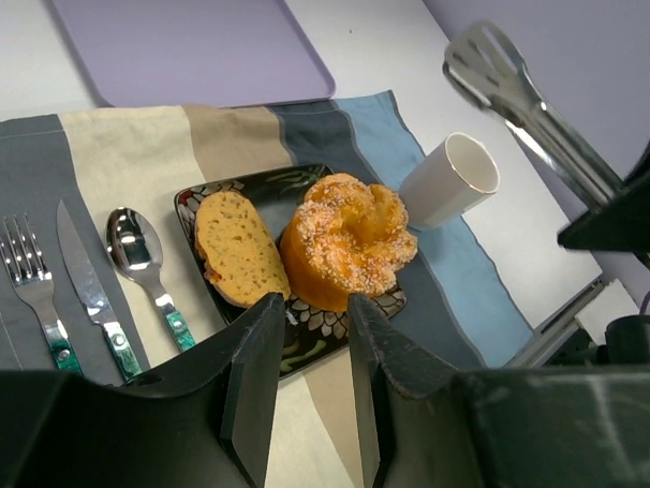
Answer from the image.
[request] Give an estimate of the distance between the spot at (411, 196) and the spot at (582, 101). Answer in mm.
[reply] 437
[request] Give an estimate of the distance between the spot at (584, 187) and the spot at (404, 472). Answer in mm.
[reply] 302
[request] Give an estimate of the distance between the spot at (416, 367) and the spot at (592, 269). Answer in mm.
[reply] 778
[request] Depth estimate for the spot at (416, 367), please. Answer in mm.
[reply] 79
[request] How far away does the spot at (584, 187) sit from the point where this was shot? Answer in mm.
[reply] 296
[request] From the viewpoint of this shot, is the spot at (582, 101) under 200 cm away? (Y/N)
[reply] Y
